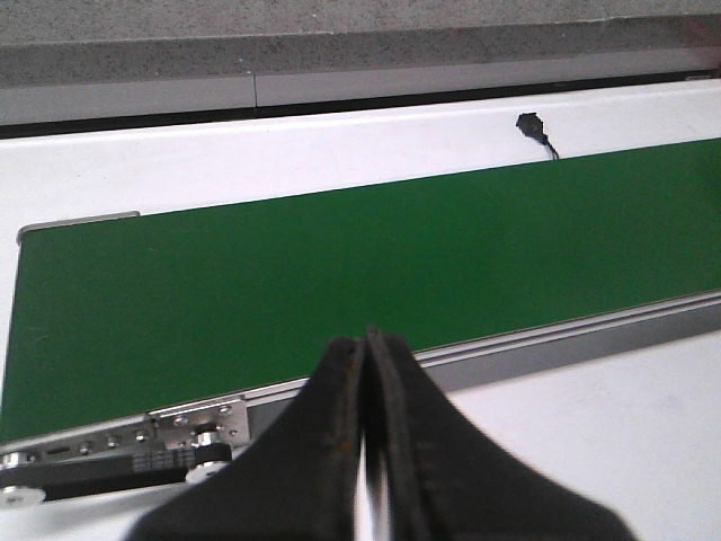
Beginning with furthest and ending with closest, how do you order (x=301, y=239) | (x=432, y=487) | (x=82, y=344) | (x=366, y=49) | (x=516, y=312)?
(x=366, y=49) > (x=301, y=239) > (x=516, y=312) > (x=82, y=344) > (x=432, y=487)

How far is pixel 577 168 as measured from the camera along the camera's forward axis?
46.4cm

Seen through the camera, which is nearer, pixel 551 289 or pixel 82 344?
pixel 82 344

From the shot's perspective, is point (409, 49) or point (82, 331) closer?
point (82, 331)

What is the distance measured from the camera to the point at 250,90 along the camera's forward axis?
55.9cm

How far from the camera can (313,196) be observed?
0.420 meters

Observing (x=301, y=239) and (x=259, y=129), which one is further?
(x=259, y=129)

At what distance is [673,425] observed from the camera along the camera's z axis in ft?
1.313

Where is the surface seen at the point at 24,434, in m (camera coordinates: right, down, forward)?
(-0.177, 0.099, 0.293)

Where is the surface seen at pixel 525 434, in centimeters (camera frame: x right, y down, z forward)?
(11.4, 13.2, 38.7)

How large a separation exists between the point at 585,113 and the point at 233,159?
398 millimetres

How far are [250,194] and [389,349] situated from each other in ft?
1.392

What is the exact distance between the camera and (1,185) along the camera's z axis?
49.3 cm

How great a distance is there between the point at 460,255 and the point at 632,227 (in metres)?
0.142

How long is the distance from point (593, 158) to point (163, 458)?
39.8 cm

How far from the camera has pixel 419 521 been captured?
62 mm

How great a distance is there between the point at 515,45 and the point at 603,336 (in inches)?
12.99

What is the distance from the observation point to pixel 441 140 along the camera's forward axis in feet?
1.919

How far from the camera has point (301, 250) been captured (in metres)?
0.387

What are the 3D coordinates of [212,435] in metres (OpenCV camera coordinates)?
(-0.088, 0.112, 0.327)

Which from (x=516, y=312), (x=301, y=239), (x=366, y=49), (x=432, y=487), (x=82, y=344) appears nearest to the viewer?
(x=432, y=487)

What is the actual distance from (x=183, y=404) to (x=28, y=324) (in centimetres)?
11.1

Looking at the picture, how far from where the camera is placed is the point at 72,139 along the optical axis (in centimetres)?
53.8
